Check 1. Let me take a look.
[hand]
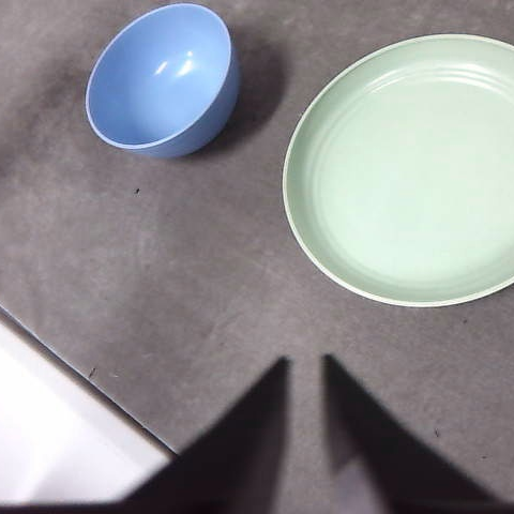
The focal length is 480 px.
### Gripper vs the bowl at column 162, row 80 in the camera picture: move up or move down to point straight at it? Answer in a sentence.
From the wrist cam's viewpoint, getting the tool on the bowl at column 162, row 80 means going up.

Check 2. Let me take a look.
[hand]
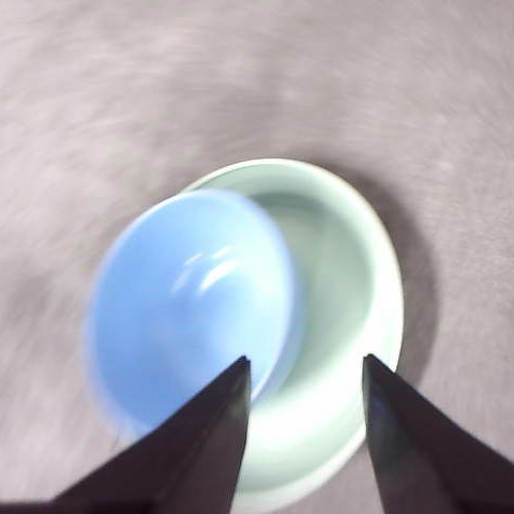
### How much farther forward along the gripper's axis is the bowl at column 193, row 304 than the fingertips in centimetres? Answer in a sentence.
The bowl at column 193, row 304 lies ahead of the gripper tips, along the gripper axis, by 17.2 centimeters.

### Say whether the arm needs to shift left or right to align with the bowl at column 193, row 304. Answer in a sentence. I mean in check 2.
Compared with the jaws, the bowl at column 193, row 304 is off to the left.

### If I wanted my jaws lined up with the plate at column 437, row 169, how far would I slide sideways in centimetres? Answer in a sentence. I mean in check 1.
The arm's lateral step to align the jaws with the plate at column 437, row 169 is 9.5 centimeters to the right.

